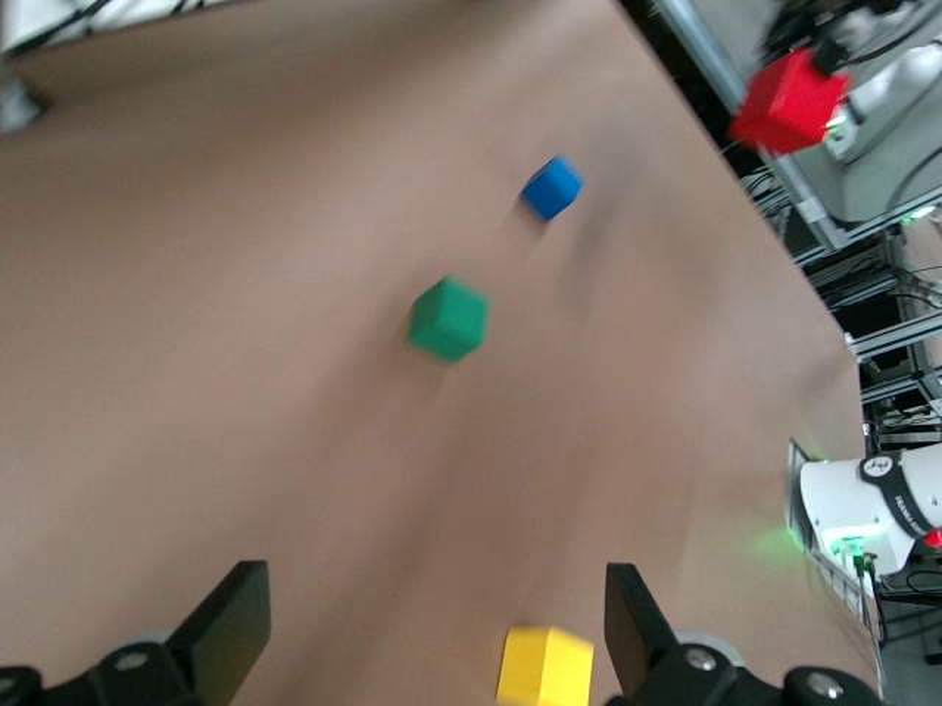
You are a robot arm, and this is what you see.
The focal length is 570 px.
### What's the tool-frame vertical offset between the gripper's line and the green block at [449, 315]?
0.071 meters up

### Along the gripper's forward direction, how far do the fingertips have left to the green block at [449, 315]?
roughly 0.339 meters

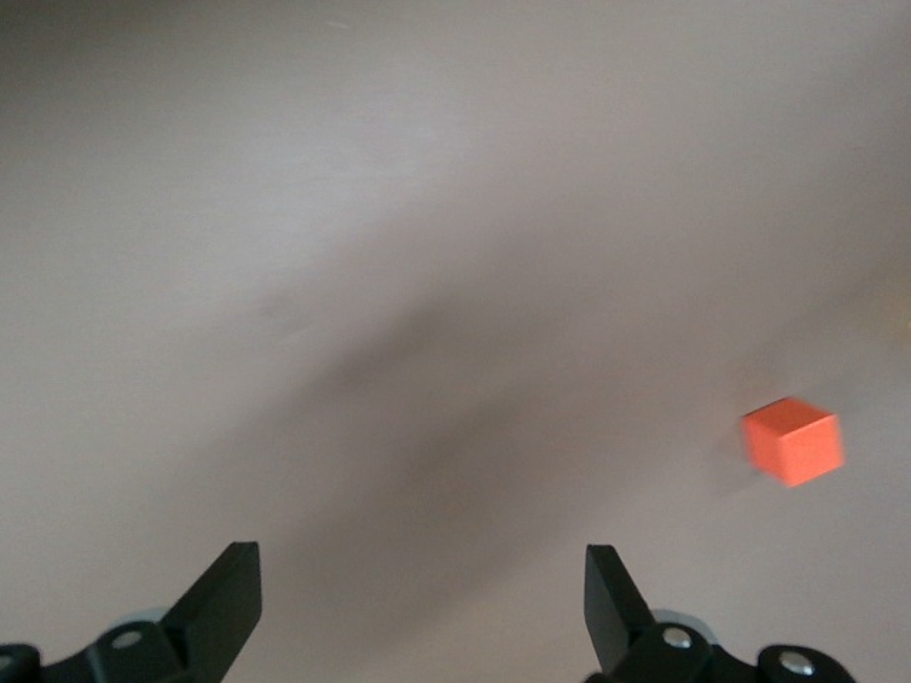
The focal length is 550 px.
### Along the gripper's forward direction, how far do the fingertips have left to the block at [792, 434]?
roughly 0.276 meters

